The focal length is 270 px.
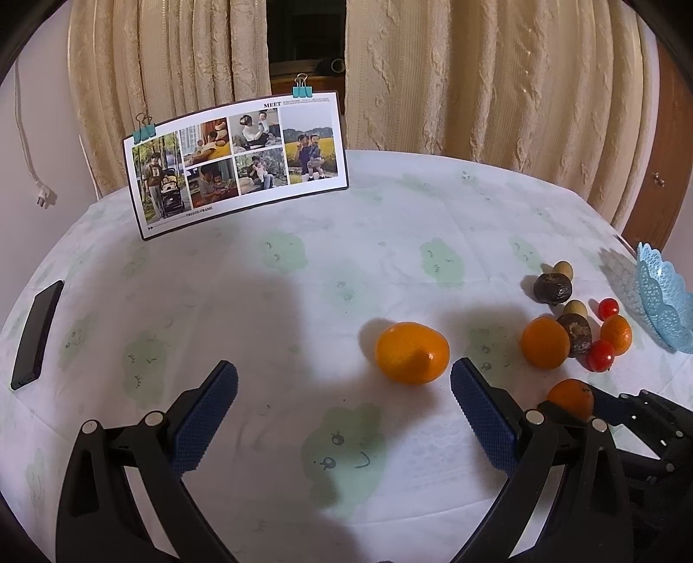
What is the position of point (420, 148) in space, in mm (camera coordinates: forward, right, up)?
(559, 184, 328)

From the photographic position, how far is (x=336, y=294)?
0.210m

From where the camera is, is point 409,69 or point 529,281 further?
point 409,69

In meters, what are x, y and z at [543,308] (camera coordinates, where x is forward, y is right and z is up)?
(0.197, 0.186, -0.021)

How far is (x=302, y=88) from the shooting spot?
27.2 cm

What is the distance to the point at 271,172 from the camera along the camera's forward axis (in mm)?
309

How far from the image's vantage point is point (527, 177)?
0.430 metres

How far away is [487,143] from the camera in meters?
0.626

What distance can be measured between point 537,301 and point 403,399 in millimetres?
166

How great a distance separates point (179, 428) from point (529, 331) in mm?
207

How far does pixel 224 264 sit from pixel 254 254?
0.031 m

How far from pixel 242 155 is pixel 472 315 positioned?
1.010 ft

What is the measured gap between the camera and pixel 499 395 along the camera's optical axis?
76 millimetres

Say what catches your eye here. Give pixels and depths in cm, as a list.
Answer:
- clipped photo card (238, 160): 28.7 cm
- loose orange (412, 353): 13.8 cm

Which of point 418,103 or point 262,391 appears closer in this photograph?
point 262,391

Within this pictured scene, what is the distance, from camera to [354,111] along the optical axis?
0.540 metres

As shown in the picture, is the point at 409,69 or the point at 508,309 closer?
the point at 508,309

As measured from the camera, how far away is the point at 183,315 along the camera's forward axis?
19.2 cm
